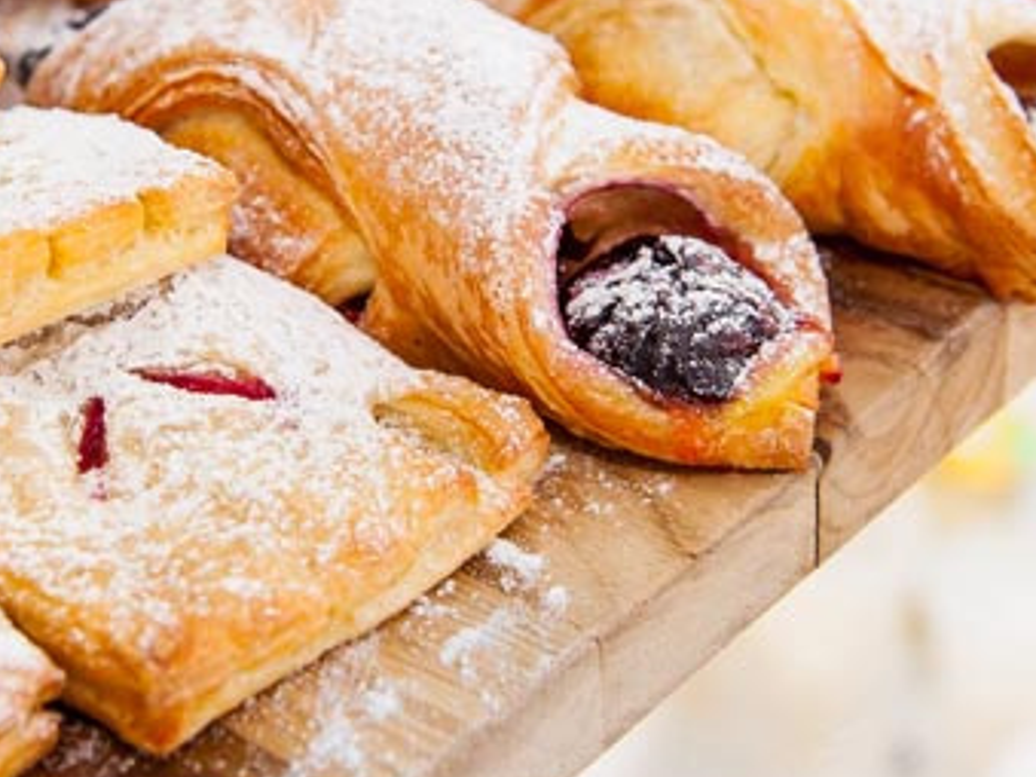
Question: At what distance from the camera does the jam filling at [673, 316] appear? A rough figure will do. Write numbers in words.
Answer: Forty-three centimetres.

Question: i need the depth for the pastry at [475, 200]
A rough figure will do. Write numbers in words.
Answer: Forty-three centimetres.

Question: How far would I have to move to get from the jam filling at [673, 316] to the rectangular pastry at [197, 490] in a straight line? A rough figure will do. Write numbers in words.
Answer: Eight centimetres.

Question: What's the 3D distance the pastry at [475, 200] to the spot at [432, 646]? A rough figure will do. Write numbers in words.
Answer: Seven centimetres.

Question: Not the pixel distance, the real one: how far is the spot at [655, 19] from the spot at [368, 607]? A rough figure will do. Write numbers in words.
Answer: Thirteen centimetres.

Question: Please verify whether the lens is less than 75 centimetres from the rectangular pastry at [197, 490]. Return a boolean.
Answer: True

Question: Is it the spot at [829, 160] or the spot at [432, 646] that's closer to the camera?
Answer: The spot at [432, 646].

Question: Distance of the spot at [368, 607] from the lens? A rough figure will do. Write numbers in words.
Answer: Forty centimetres.

